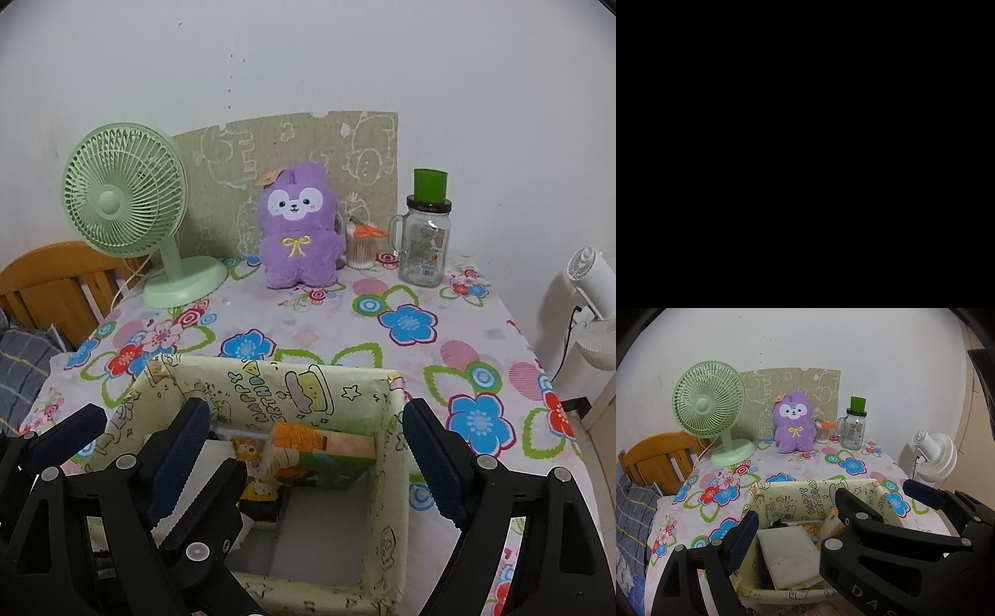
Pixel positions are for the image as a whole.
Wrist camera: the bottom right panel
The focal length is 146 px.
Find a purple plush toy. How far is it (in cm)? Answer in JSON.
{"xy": [794, 424], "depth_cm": 45.4}
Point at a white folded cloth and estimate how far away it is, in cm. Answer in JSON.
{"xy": [786, 552], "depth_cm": 15.4}
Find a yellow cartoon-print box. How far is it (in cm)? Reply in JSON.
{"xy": [805, 495], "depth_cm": 22.1}
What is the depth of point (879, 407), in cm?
57.1
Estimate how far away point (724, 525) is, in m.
0.25
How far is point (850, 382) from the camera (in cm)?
49.6
